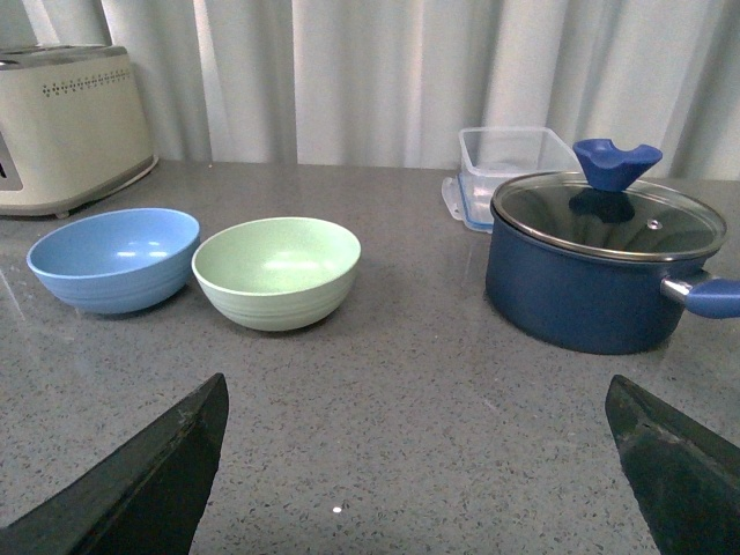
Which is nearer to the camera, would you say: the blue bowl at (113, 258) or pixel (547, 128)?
The blue bowl at (113, 258).
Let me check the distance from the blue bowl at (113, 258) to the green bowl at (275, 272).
16.1 cm.
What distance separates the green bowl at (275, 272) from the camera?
43.2 cm.
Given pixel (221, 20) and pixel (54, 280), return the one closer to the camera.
Pixel (54, 280).
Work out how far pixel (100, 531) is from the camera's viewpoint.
6.0 cm.
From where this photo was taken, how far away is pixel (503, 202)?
37.5 cm.
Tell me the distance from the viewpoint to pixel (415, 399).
31.0 cm.
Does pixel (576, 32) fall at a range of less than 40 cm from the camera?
No.
